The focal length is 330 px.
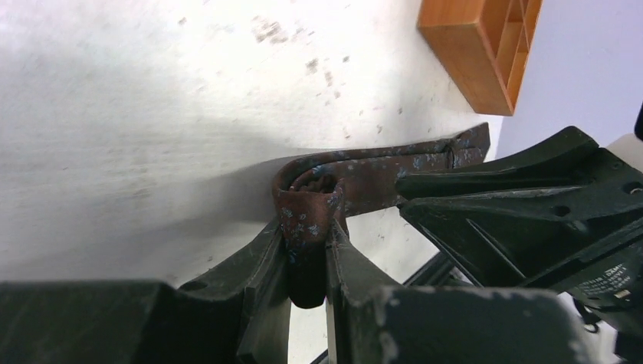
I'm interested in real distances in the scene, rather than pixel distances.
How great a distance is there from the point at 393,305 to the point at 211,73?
132 millimetres

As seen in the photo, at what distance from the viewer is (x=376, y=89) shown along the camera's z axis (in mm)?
248

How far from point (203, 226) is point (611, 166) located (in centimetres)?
22.5

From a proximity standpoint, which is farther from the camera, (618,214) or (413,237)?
(413,237)

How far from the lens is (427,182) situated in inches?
8.43

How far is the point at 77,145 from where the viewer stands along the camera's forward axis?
106mm

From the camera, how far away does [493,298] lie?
0.03m

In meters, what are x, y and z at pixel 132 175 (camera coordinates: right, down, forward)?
(-0.070, -0.002, 0.121)

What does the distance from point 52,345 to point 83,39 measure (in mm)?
105

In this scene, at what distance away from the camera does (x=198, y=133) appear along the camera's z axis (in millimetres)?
140

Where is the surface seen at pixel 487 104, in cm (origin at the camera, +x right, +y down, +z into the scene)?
(21.6, -10.1, 43.2)

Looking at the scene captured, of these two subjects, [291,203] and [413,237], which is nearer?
[291,203]

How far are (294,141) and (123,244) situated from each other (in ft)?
0.33

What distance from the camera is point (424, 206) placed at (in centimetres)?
19.0

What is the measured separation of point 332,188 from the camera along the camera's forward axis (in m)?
0.17

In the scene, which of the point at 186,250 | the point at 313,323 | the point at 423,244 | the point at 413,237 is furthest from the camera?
the point at 423,244

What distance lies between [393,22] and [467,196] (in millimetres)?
142

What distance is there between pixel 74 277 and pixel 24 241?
0.067 ft

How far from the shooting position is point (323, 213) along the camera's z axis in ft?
0.38

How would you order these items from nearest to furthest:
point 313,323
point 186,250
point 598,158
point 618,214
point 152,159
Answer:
point 152,159
point 186,250
point 618,214
point 598,158
point 313,323

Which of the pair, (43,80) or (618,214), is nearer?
(43,80)

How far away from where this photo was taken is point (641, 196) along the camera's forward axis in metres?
0.16

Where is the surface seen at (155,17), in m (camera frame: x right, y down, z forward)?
(-0.059, -0.058, 0.117)
